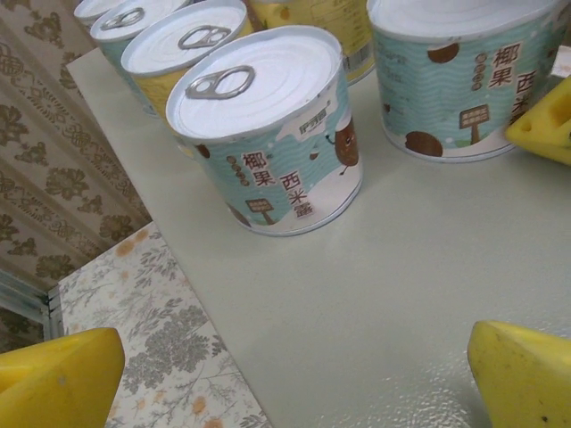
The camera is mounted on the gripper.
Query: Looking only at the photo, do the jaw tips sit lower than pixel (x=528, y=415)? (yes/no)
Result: No.
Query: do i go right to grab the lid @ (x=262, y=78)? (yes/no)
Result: no
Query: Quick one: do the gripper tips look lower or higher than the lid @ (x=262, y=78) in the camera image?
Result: The gripper tips are lower in the camera image.
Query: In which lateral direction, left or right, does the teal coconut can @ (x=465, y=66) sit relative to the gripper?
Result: That's right.
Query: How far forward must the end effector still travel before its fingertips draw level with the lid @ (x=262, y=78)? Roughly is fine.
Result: That'd be 3 inches.
